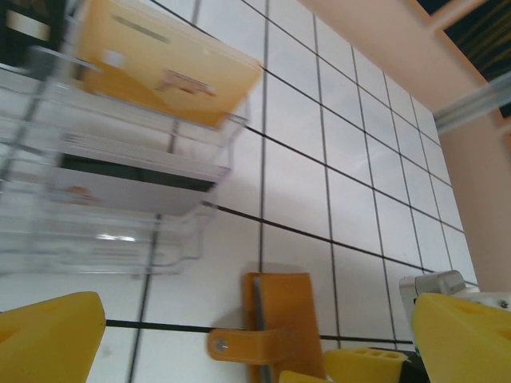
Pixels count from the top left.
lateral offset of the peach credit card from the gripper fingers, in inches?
left 2.0
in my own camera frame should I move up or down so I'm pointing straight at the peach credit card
up
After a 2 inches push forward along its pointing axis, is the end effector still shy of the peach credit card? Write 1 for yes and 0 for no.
1
